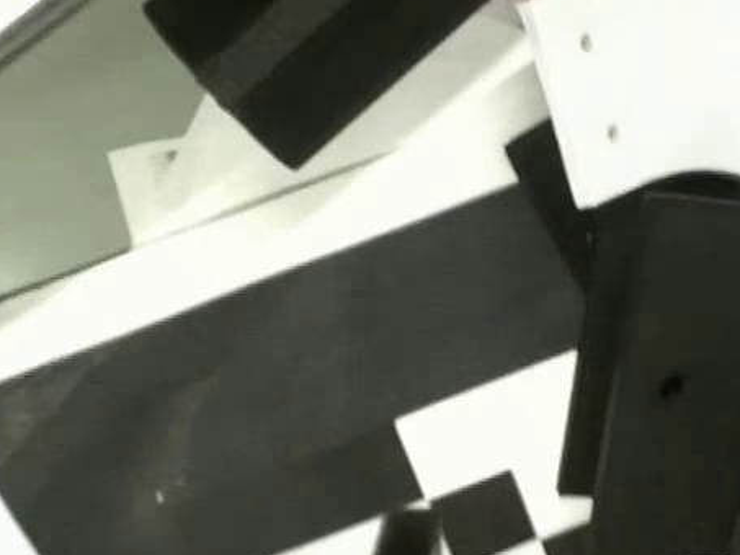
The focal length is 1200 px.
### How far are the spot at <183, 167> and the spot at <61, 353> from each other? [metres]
0.048 m

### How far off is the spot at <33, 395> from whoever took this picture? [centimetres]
26.6 cm

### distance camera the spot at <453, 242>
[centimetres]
26.3 cm

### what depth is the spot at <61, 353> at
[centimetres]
26.4 cm

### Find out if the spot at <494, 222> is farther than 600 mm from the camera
No

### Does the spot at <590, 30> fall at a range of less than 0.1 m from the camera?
No

